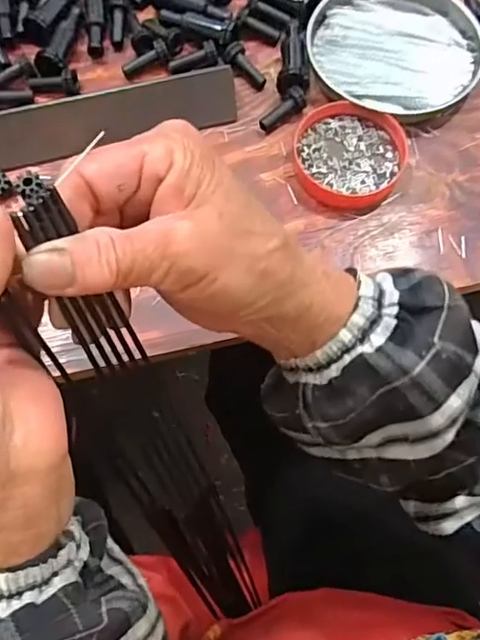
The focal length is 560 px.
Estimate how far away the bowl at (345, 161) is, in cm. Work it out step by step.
Opposite edges: (293, 158), (407, 158)
Real span ≈ 8.3 cm
Apparent span = 407 − 293 = 114 px
Depth = focal length × real span ÷ apparent span = 560 × 8.3 ÷ 114 = 40.8 cm
